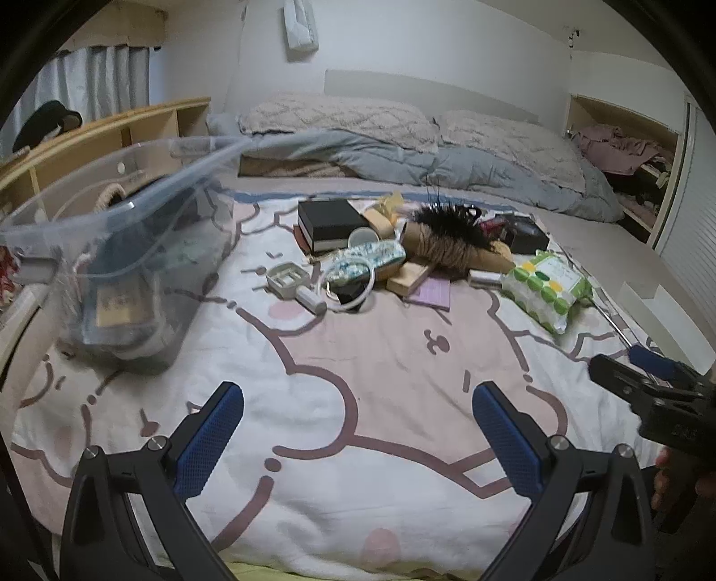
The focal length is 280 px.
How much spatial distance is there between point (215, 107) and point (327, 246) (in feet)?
3.87

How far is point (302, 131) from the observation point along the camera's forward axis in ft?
2.41

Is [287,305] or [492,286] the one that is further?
[492,286]

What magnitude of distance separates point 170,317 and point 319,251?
0.852 feet

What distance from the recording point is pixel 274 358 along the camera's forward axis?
279 millimetres

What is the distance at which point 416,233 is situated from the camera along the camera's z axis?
0.39 meters

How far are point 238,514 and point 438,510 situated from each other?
0.15 meters

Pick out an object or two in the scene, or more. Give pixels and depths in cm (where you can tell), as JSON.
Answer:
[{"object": "wooden block", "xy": [410, 277], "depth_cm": 37.1}, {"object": "white cable", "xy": [354, 291]}, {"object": "patterned pouch", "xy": [367, 264], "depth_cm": 35.3}, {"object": "bed spread", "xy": [358, 358], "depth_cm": 28.3}]

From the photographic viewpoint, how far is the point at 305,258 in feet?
1.41

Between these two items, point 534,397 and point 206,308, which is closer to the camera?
point 534,397

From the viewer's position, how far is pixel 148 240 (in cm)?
18.1

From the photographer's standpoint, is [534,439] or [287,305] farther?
[287,305]

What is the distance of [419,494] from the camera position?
0.17 meters

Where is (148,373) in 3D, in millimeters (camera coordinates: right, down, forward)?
(-232, 76, 237)

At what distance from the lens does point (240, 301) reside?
34.6cm

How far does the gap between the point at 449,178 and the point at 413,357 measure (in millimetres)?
745

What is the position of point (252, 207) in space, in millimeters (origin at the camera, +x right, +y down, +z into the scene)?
(-231, -222, 557)

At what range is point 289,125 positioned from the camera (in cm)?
73.4
